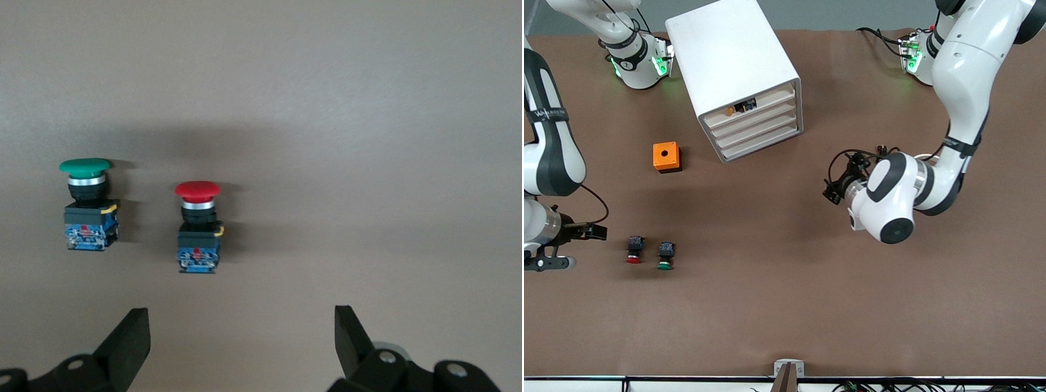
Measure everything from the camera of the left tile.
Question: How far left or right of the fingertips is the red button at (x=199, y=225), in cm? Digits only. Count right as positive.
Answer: -4.5

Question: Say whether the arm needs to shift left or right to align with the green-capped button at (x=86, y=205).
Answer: left

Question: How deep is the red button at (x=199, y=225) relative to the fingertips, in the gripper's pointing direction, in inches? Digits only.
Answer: 4.6

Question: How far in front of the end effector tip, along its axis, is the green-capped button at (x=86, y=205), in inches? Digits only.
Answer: 4.6

